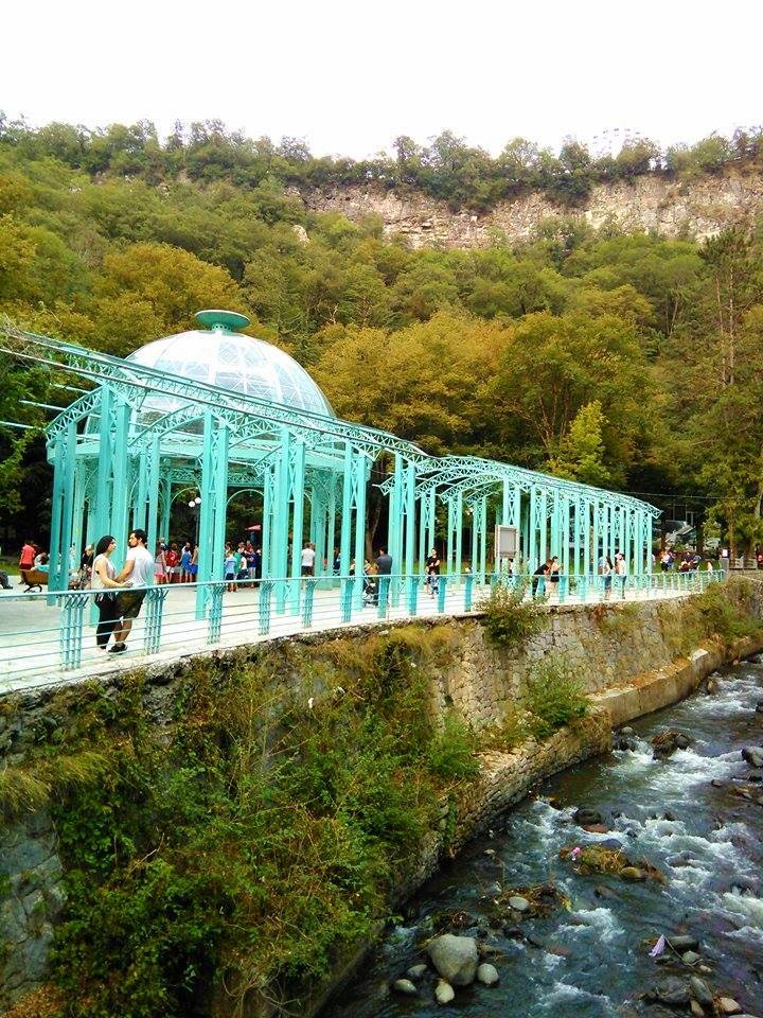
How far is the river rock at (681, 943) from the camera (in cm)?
798.0
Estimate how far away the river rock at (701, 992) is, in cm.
715.6
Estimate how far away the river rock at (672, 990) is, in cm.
716.6
